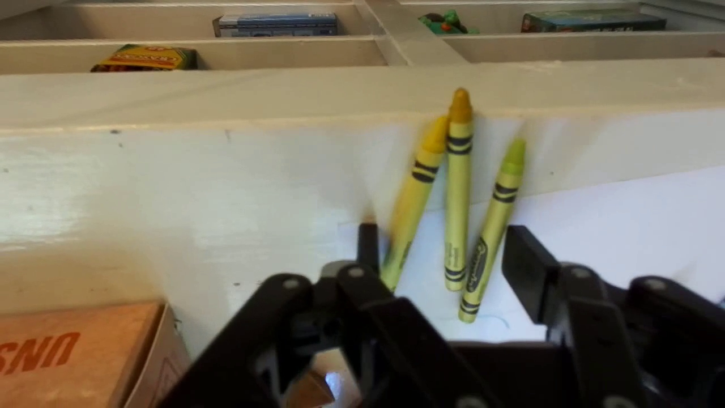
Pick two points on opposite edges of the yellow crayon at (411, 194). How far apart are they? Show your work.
True size ≈ 1.1 cm
Endpoints: (399, 189), (427, 200)
Apparent size = √((427 − 399)² + (200 − 189)²) = 30 px
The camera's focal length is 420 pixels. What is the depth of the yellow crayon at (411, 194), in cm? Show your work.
Depth = focal length × true size / apparent size = 420 × 1.1 / 30 = 15.4 cm
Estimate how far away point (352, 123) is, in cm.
14.0
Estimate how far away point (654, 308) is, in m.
0.11
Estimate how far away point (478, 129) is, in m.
0.15
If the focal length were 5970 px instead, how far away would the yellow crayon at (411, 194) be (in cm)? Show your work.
Depth = focal length × true size / apparent size = 5970 × 1.1 / 30 = 218.9 cm
